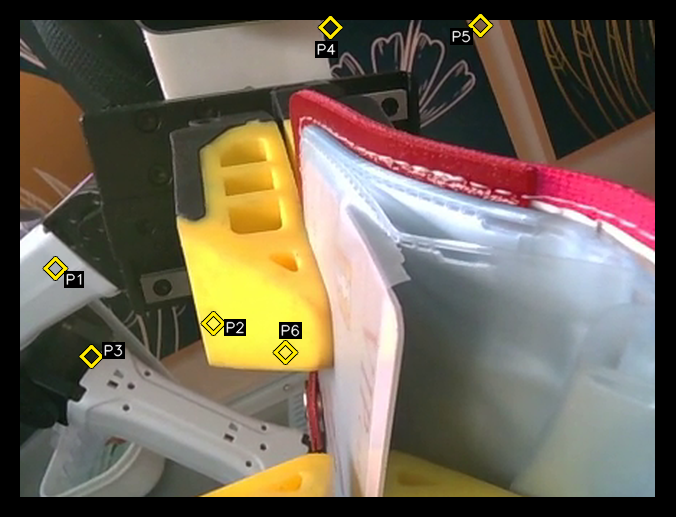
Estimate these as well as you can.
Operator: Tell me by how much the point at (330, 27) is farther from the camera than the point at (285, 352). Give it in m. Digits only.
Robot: 0.497
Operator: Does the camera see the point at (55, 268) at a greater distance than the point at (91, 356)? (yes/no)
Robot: no
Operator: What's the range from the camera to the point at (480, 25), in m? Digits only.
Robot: 0.622
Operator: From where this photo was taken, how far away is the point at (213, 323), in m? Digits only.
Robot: 0.116
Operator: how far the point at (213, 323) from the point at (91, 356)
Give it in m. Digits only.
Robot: 0.390
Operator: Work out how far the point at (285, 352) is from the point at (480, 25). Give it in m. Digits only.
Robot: 0.604
